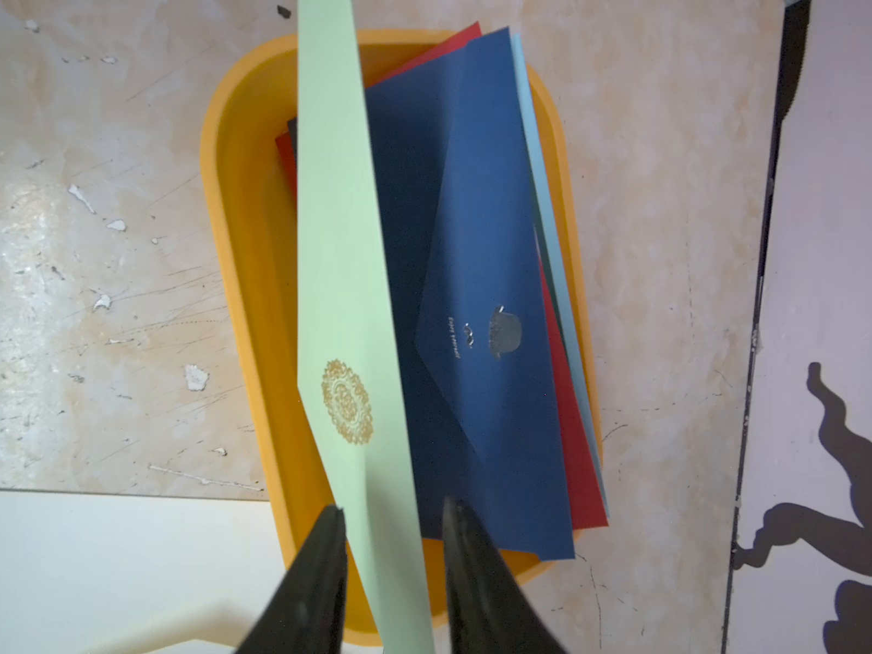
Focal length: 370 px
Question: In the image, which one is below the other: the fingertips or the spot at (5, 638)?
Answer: The spot at (5, 638)

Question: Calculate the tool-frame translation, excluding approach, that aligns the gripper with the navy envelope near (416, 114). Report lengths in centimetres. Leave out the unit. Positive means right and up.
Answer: 0.8, 8.9

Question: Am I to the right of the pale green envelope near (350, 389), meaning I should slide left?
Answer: Yes

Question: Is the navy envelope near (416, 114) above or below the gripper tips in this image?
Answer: Above

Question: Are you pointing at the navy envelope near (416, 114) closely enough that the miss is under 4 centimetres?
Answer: No

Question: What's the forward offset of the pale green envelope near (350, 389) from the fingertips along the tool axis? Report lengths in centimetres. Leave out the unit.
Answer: 2.8

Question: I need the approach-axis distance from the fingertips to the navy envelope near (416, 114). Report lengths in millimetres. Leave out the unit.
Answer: 112

